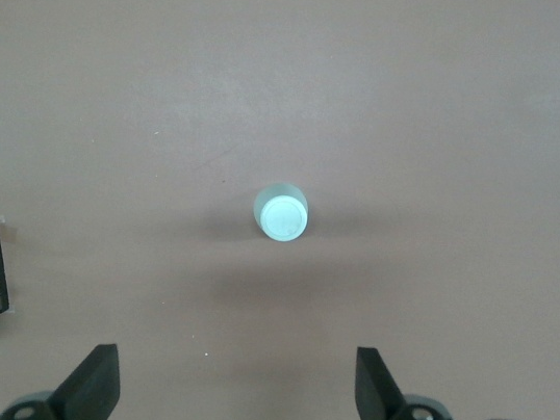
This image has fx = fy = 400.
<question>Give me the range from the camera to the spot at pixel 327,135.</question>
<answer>0.557m.</answer>
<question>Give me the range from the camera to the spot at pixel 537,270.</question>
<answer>0.601m.</answer>
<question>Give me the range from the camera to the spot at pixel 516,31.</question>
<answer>0.549m.</answer>
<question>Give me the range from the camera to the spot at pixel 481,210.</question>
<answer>0.583m.</answer>
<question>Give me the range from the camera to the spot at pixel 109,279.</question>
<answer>0.571m.</answer>
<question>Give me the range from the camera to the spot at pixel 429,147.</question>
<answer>0.566m.</answer>
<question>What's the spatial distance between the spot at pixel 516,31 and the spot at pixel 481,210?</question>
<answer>0.246m.</answer>
